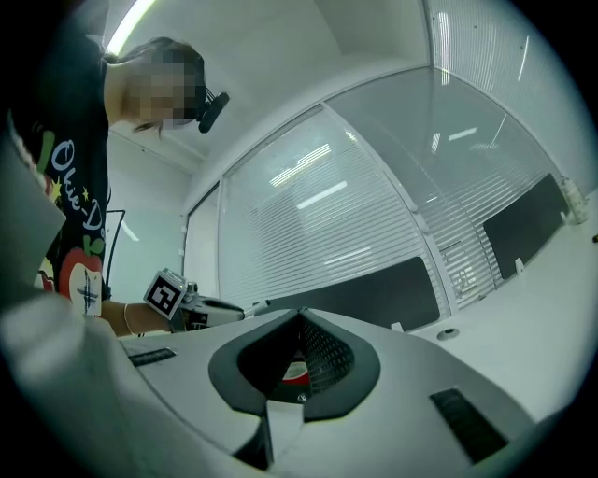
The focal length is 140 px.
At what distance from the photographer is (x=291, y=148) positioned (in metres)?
0.942

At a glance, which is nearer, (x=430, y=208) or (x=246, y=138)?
(x=430, y=208)

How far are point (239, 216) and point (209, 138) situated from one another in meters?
1.952

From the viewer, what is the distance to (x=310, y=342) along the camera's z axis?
88 millimetres

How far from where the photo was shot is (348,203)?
625mm

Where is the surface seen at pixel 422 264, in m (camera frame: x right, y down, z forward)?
(0.418, 0.089, 0.387)

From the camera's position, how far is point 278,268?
0.718m

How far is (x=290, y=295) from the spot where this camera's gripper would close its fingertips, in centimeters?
53.3

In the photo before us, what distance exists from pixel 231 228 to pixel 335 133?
1006 mm

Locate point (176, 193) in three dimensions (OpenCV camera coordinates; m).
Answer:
(-1.886, -0.684, 1.700)

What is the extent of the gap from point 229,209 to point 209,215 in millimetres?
472

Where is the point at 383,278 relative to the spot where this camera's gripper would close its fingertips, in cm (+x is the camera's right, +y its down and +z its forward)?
(30.0, 8.8, 33.6)

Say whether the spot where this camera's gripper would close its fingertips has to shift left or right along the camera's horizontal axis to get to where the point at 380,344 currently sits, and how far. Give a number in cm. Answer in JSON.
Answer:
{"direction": "right", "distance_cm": 4.8}

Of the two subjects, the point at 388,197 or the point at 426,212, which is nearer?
the point at 426,212

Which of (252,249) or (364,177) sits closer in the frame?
(364,177)

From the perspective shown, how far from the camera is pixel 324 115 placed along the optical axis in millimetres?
890

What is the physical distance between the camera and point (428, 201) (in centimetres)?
43.6

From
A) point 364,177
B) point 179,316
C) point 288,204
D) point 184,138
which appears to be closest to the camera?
point 179,316

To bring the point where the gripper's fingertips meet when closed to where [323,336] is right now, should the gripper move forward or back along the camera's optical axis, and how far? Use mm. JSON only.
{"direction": "back", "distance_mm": 31}

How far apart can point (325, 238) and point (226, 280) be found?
2.427 feet

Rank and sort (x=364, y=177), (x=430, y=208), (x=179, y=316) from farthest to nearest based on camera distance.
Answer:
(x=364, y=177) → (x=430, y=208) → (x=179, y=316)

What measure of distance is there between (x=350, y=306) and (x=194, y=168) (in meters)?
2.953

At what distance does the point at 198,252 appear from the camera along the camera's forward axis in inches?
52.05

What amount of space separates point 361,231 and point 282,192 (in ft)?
1.739

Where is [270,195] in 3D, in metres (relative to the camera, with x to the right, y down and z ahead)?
(-0.192, -0.283, 0.900)

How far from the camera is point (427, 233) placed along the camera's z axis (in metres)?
0.416

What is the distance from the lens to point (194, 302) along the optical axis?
22.2 cm
